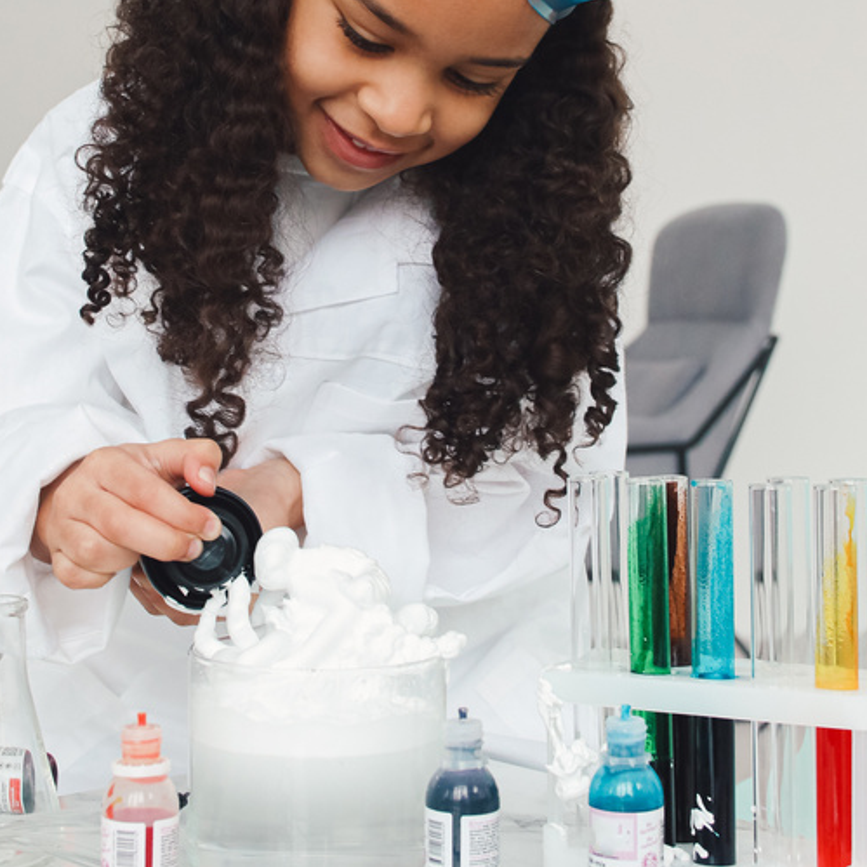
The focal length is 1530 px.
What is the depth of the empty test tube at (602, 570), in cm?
94.6
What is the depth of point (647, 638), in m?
0.915
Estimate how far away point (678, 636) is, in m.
0.919
